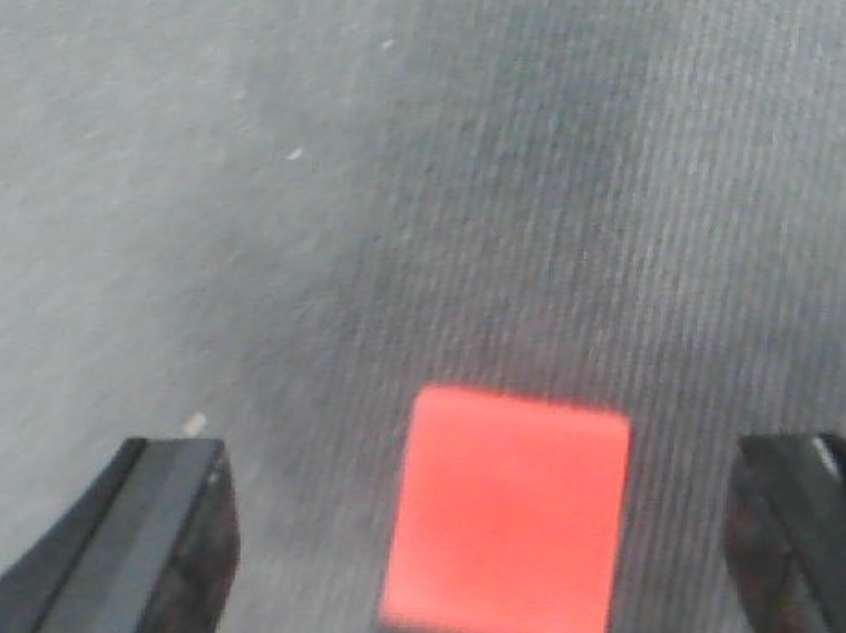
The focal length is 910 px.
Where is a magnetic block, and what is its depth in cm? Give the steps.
Location: (512, 483)
Edges: (399, 505), (616, 540)
Apparent size = √((616 - 399)² + (540 - 505)²) = 220 px
Physical size ≈ 3.4 cm
Depth = focal length · physical size / apparent size = 910 · 3.4 / 220 = 14.1 cm
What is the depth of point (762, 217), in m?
0.179
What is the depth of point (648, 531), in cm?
17.1
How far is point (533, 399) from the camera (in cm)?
17.7
